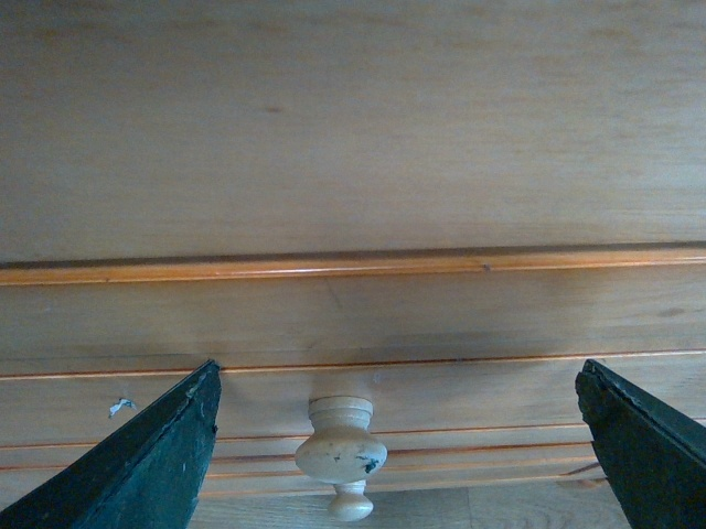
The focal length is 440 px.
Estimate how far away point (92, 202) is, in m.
0.06
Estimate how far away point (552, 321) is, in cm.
8.7
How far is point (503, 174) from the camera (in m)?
0.06
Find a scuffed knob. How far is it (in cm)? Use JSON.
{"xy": [340, 446], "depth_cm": 10.9}
